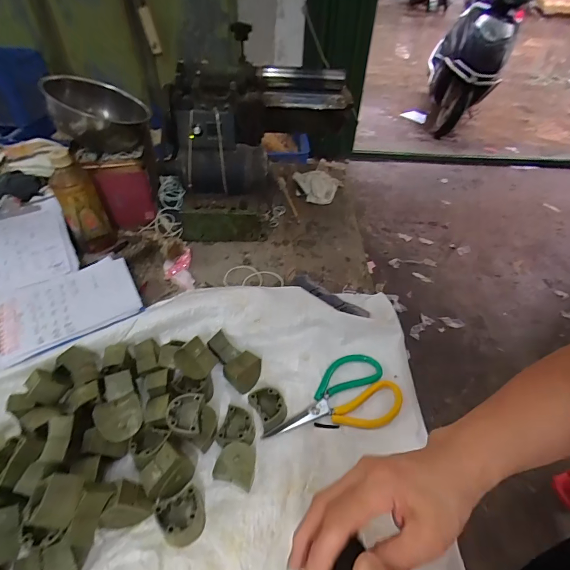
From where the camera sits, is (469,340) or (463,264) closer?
(469,340)

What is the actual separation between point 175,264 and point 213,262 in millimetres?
70

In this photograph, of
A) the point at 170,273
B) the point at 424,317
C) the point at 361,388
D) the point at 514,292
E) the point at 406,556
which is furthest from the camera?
the point at 514,292

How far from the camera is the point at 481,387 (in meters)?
1.25

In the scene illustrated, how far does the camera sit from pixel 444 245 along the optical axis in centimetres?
183.1

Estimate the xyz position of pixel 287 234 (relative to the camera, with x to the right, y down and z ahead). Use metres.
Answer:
(0.005, -0.107, 0.725)

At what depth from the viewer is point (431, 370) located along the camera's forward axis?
4.303ft

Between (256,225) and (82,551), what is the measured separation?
1.758ft

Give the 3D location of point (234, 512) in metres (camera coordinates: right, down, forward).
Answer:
(-0.055, 0.250, 0.378)

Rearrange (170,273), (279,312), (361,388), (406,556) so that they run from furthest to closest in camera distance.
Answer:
(170,273)
(279,312)
(361,388)
(406,556)

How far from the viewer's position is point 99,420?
39.3cm

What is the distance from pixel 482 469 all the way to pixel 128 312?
1.557ft

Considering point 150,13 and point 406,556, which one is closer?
point 406,556

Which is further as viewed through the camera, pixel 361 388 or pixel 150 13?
pixel 150 13

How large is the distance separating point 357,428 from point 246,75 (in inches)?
24.97

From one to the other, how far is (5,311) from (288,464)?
1.557 ft

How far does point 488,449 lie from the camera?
0.881ft

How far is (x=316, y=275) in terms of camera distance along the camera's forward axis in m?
0.65

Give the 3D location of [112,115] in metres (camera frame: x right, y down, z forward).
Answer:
(-0.359, -0.352, 0.716)

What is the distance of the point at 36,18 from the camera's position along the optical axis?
1.79 metres

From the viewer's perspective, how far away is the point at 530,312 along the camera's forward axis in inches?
60.70

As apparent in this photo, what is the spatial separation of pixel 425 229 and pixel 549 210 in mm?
942

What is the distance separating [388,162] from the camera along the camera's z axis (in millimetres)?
2325
